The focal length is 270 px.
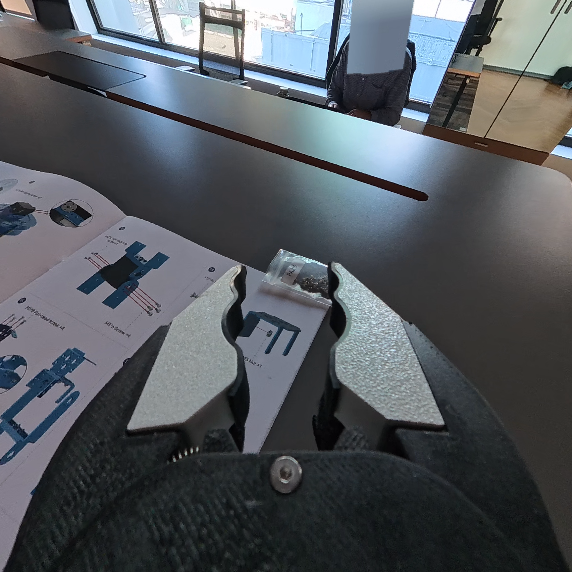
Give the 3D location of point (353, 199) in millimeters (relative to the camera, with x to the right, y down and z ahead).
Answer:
(74, -95, 291)

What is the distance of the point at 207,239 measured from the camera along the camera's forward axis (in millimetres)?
242

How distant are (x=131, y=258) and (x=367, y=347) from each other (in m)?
0.210

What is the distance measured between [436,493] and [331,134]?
0.432 m

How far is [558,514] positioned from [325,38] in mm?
3805

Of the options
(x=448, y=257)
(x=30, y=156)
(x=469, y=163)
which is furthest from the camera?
(x=469, y=163)

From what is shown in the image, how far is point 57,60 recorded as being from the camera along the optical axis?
539mm

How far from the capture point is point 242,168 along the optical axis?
32.1 cm

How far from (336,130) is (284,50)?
141.98 inches

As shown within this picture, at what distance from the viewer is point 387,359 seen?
7.8cm

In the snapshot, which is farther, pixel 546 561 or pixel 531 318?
pixel 531 318

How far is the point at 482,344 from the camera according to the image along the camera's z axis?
0.618 feet

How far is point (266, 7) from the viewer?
2.869m

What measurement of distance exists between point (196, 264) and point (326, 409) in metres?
0.149

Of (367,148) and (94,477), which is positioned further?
(367,148)

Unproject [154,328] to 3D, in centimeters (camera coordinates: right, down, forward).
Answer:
(-9.0, 2.9, 18.5)

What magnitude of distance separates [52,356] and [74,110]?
0.413m

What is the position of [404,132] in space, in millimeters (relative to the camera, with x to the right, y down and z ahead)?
(182, -233, 405)

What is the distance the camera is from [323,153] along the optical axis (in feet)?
1.159

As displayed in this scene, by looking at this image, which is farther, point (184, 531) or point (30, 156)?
point (30, 156)

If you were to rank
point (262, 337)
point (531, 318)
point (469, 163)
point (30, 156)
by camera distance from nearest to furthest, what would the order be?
1. point (262, 337)
2. point (531, 318)
3. point (30, 156)
4. point (469, 163)

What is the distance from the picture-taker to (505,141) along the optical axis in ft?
6.913

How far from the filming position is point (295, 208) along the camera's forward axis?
0.911 ft
